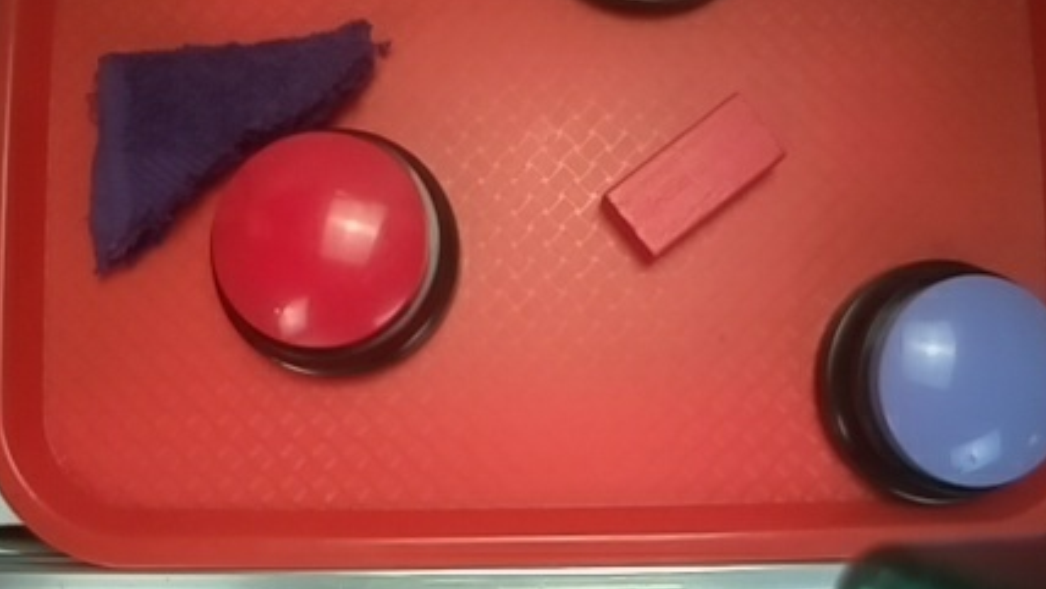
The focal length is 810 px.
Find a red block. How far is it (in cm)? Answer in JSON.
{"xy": [695, 177], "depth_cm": 28.1}
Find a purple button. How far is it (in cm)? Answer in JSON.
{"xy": [969, 382], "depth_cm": 25.7}
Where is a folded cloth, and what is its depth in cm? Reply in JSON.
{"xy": [189, 125], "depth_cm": 28.1}
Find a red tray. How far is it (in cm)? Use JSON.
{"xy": [519, 502], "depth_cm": 28.5}
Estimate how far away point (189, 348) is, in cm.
28.3
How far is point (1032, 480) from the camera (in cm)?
28.1
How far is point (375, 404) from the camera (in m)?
0.285
